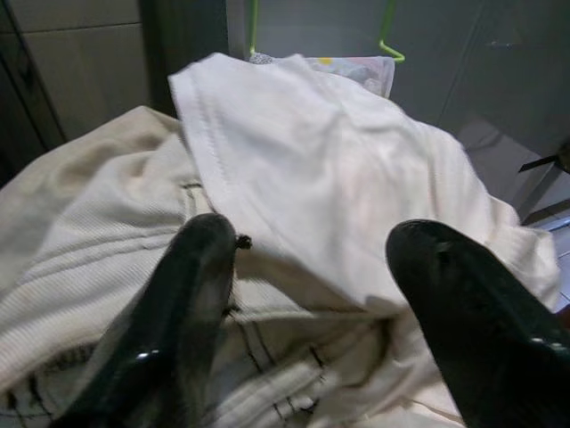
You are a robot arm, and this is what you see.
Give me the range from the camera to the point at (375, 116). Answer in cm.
roughly 17.4 cm

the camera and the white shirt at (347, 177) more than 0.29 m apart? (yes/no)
no

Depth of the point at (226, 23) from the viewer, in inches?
roughly 14.0 in

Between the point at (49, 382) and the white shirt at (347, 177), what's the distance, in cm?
roughly 11.8 cm

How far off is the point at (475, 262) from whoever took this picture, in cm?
roughly 7.1 cm

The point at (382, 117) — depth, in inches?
roughly 6.9 in

